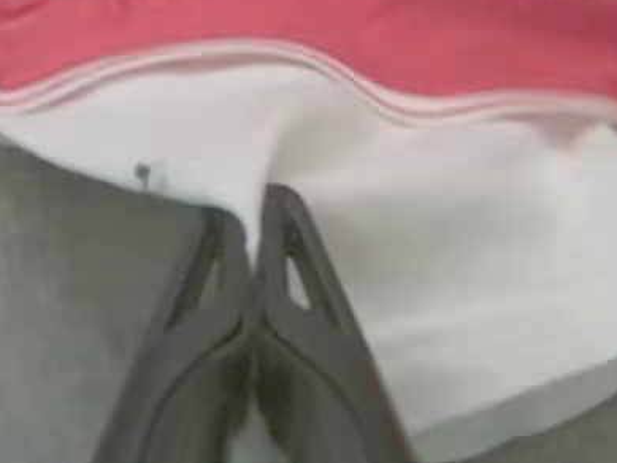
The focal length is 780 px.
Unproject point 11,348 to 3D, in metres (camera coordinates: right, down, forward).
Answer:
(-0.054, 0.021, 0.140)

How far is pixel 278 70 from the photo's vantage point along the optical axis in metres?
0.164

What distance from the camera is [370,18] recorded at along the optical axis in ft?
0.742

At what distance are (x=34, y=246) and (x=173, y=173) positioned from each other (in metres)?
0.042

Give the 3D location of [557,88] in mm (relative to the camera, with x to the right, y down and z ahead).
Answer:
(67, -39, 210)

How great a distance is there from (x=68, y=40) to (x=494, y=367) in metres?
0.129

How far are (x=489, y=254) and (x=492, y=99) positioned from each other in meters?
0.059

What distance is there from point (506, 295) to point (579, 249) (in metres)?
0.022

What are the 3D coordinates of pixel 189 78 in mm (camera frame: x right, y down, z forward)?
(-25, -32, 160)

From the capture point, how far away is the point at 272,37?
0.693ft

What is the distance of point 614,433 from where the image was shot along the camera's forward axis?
0.153 m

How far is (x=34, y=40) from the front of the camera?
18.9cm

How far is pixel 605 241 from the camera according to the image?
159mm

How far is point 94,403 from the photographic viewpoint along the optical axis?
137 mm

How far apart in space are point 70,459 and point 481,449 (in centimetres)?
6.9

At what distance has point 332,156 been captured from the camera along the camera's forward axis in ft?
0.499

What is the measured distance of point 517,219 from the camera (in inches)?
6.21
